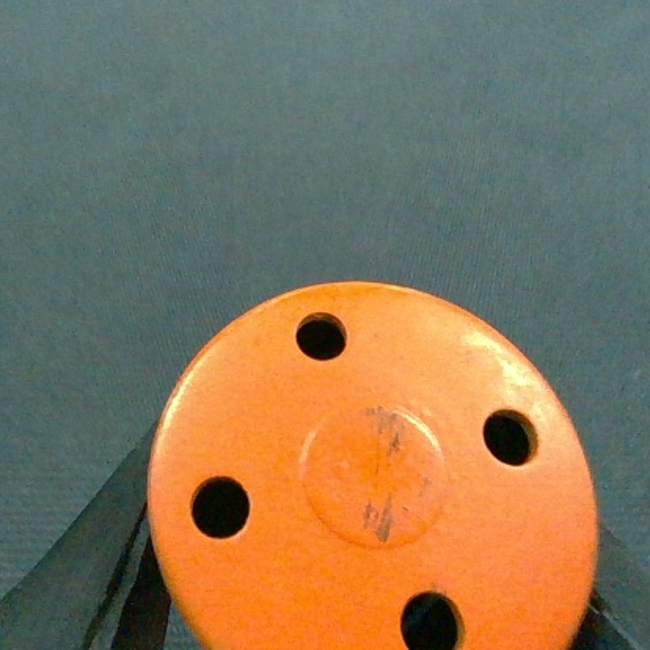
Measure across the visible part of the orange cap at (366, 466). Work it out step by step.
Actual size ≈ 4.7 cm
Opposite edges: (151, 466), (586, 466)
Size in pixels = 586 - 151 = 435 px
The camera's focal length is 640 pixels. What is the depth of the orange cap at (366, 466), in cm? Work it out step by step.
Distance = focal length * actual size / size in pixels = 640 * 4.7 / 435 = 6.9 cm
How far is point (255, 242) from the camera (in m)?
0.27
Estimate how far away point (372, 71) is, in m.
0.35
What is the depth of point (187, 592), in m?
0.07
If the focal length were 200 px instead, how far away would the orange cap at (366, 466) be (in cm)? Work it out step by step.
Distance = focal length * actual size / size in pixels = 200 * 4.7 / 435 = 2.2 cm
